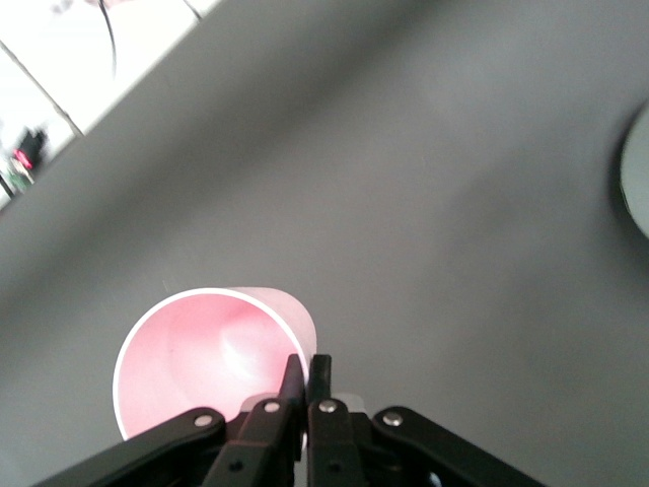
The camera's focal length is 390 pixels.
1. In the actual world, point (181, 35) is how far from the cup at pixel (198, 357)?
49.4 centimeters
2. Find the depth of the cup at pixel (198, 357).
19.8 centimeters
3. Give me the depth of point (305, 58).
52.0 centimeters
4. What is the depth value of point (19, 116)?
55.5 centimeters
